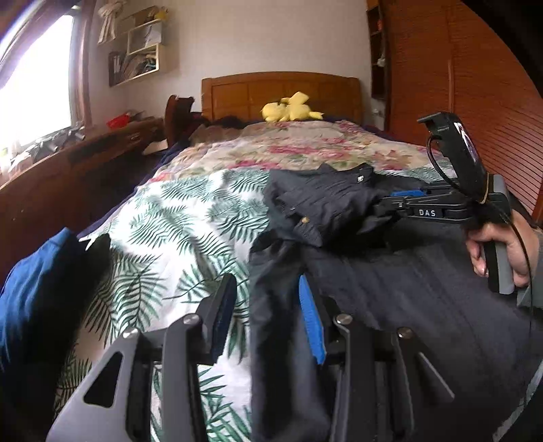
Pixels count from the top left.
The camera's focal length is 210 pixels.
real distance the spot at [330, 376] to the spot at [99, 236]: 36 cm
black jacket position in the image: [424, 299]
d(the palm-print cover at [176, 231], the spot at [227, 62]): 183 cm
Euclidean distance the spot at [401, 135] to the spot at [148, 128]: 205 cm
